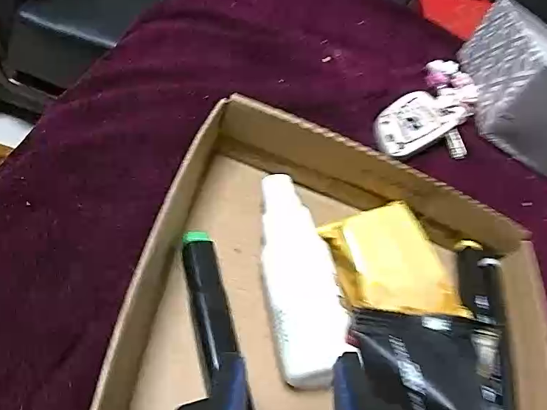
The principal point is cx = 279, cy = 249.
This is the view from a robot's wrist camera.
From the gripper camera's point of view, where exactly is the white bottle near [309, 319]? Please answer with x, y, z in centimeters using the axes x right, y down, z forward. Answer: (0.9, 2.4, 16.5)
